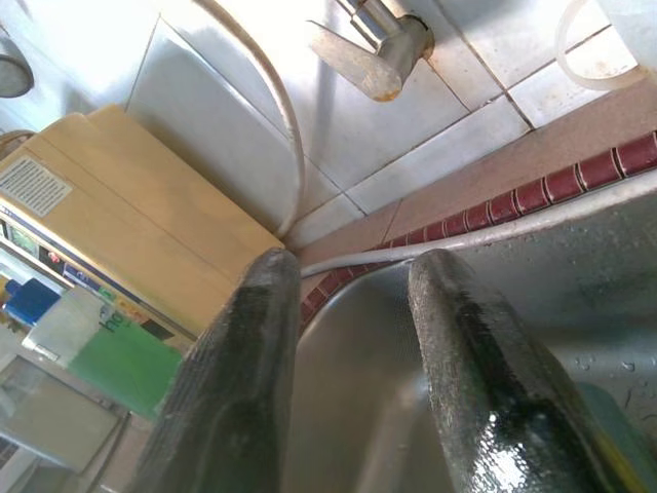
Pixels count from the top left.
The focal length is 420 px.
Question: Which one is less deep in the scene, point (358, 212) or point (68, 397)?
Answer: Point (358, 212).

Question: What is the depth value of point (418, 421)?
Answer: Roughly 39.2 centimeters.

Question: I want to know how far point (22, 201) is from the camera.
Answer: Roughly 36.2 centimeters.

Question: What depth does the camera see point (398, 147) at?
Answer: Roughly 36.0 centimeters.

